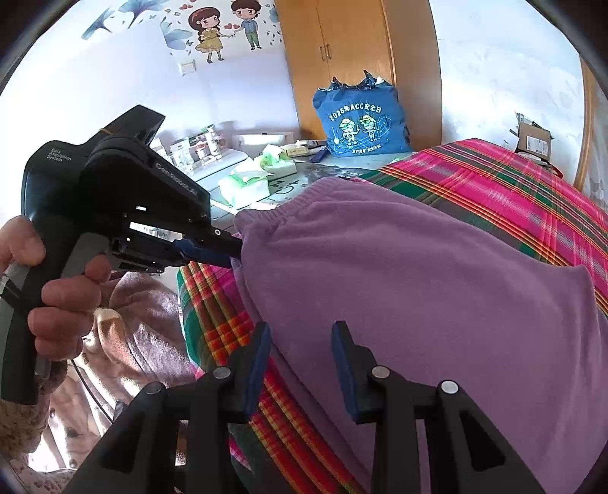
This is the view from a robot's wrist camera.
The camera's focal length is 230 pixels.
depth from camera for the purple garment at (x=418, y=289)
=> 0.138 m
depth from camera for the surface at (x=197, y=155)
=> 1.060 m
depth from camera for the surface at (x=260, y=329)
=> 0.108 m
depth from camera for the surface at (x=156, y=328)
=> 0.518 m
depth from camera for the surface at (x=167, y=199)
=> 0.119 m
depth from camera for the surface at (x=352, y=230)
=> 0.179 m
